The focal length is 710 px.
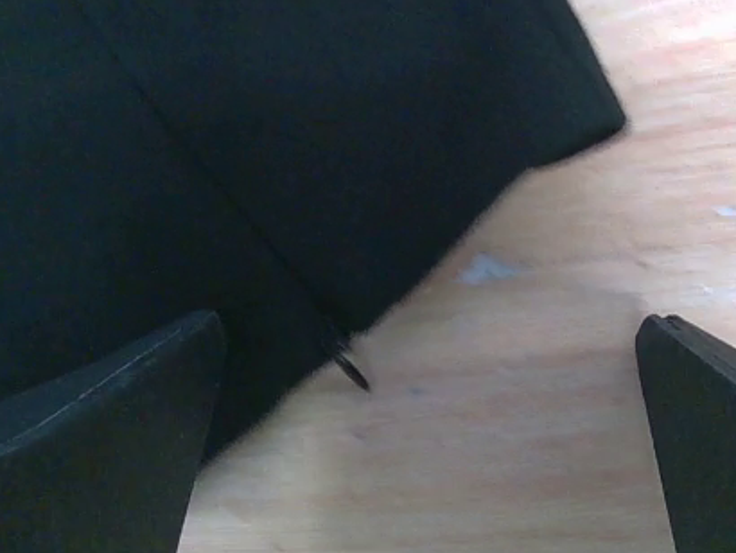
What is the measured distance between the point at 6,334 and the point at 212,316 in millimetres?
40

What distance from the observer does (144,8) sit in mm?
141

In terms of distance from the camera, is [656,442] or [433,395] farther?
[433,395]

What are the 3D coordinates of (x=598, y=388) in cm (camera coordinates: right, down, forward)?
(5.0, 2.4, 15.0)

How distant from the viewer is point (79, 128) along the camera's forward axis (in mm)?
142

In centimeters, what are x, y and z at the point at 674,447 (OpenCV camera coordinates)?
(5.5, 3.1, 12.2)

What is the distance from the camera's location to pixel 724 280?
148 millimetres

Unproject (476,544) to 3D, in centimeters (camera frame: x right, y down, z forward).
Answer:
(2.3, 5.7, 15.1)

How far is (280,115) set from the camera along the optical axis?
14.5 cm

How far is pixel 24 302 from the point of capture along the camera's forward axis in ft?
0.475

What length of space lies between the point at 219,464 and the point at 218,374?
0.029m

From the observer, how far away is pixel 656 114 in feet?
0.521

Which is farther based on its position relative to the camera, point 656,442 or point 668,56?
point 668,56

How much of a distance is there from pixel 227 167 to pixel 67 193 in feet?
0.103

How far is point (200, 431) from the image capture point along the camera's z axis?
0.462 ft

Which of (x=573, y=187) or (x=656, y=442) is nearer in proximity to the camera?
(x=656, y=442)

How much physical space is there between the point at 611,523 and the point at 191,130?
11.9 cm

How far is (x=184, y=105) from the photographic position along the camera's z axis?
143 mm

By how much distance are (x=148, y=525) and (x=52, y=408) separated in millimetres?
32

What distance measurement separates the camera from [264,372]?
15.8 cm
